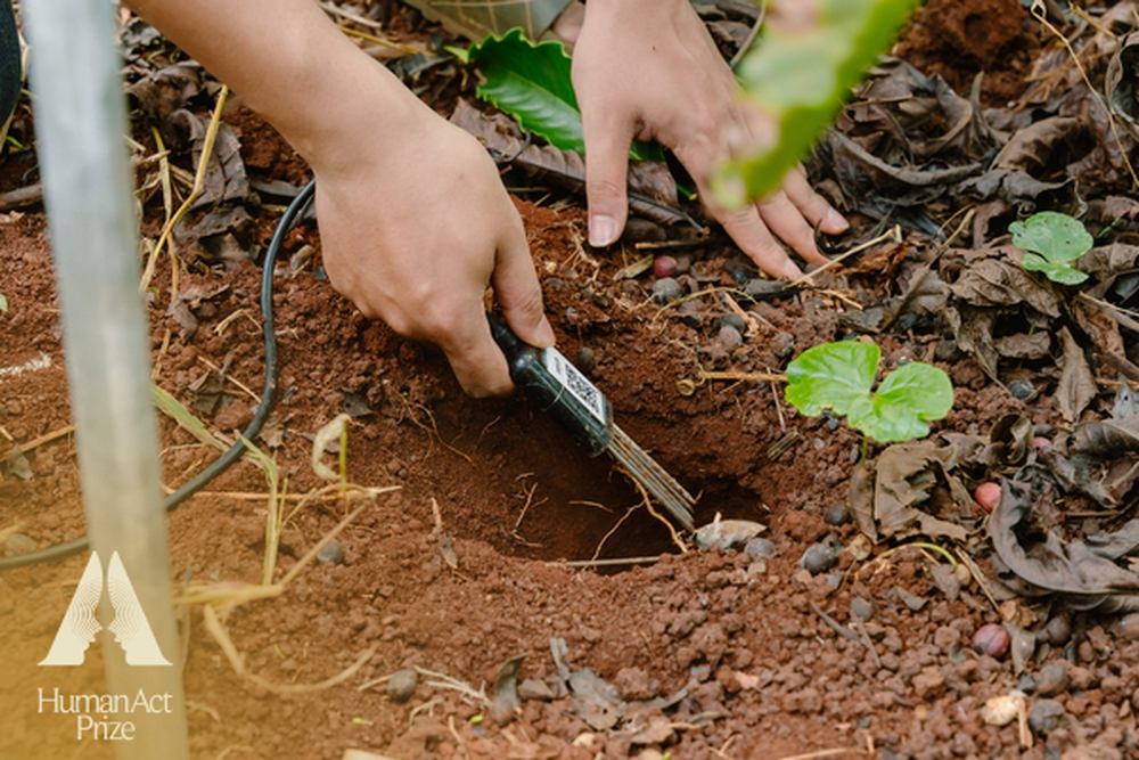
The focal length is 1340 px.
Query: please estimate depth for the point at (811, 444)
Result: about 57.5 centimeters
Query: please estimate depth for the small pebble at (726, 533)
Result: about 55.1 centimeters
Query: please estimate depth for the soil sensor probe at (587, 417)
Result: about 56.7 centimeters
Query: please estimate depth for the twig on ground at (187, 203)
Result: about 61.9 centimeters
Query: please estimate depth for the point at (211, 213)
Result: about 62.3 centimeters
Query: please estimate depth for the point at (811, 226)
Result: about 65.2 centimeters
